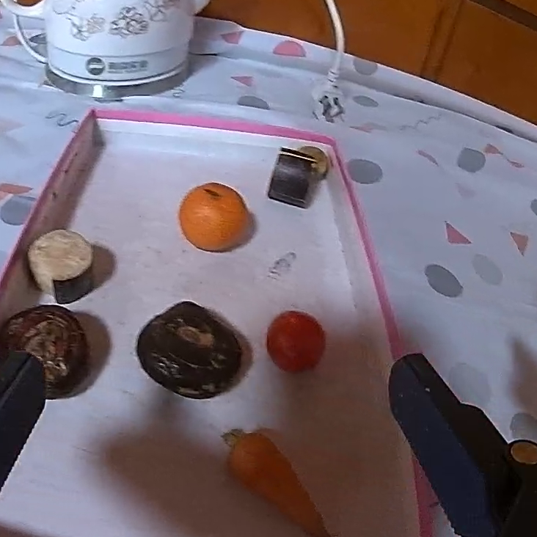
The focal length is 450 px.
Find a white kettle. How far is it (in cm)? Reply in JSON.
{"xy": [118, 17], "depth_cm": 35.4}
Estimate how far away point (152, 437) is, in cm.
18.0
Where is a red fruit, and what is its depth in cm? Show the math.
Location: (296, 341)
Edge pixels: (296, 309), (296, 373)
Span in pixels = 373 - 309 = 64 px
Actual span ≈ 3.0 cm
Distance = focal length × actual span / span in pixels = 450 × 3.0 / 64 = 21.1 cm
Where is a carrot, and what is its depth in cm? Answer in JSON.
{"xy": [274, 479], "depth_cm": 15.8}
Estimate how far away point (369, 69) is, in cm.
48.3
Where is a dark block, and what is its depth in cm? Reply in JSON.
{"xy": [292, 176], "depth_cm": 28.8}
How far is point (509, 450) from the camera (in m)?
0.066
